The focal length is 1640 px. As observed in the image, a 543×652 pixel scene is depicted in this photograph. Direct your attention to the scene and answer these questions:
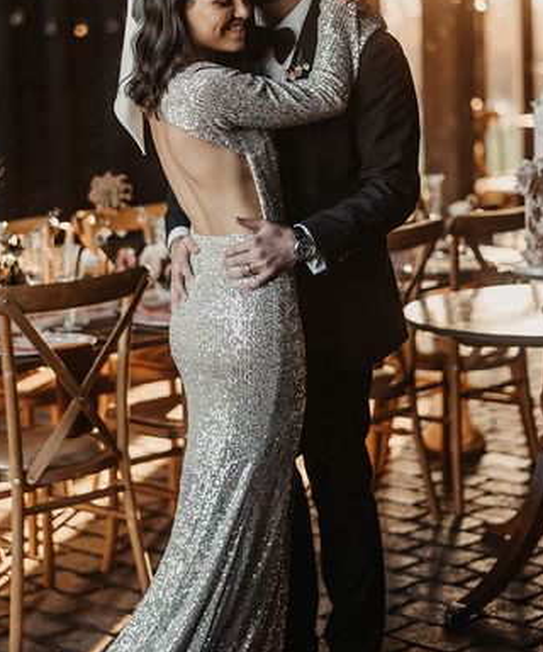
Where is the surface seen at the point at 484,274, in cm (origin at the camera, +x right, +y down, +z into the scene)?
(81, -20, 625)

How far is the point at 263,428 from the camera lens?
387 cm

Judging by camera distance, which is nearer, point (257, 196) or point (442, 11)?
point (257, 196)

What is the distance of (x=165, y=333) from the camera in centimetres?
529

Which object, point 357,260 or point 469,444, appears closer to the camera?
point 357,260

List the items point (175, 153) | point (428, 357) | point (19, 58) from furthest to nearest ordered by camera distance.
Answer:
point (19, 58) → point (428, 357) → point (175, 153)

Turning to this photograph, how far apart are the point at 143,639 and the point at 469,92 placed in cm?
936

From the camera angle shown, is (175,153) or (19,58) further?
(19,58)

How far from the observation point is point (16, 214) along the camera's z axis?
927 centimetres

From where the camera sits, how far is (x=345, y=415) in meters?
4.01

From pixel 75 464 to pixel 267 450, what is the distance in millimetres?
1050

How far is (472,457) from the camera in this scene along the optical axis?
658cm

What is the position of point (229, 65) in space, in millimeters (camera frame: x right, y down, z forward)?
(-100, -627, 3924)

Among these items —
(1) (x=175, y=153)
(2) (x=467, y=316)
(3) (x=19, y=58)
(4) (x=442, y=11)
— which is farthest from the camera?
(4) (x=442, y=11)

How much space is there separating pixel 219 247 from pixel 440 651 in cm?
140

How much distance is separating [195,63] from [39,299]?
1028 millimetres

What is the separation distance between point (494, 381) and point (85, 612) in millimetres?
3801

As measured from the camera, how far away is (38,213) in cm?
940

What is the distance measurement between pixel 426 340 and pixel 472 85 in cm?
623

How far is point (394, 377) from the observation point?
578cm

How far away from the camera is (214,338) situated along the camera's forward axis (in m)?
3.86

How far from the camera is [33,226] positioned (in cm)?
803

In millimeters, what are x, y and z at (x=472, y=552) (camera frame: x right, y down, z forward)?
(658, 740, 5382)
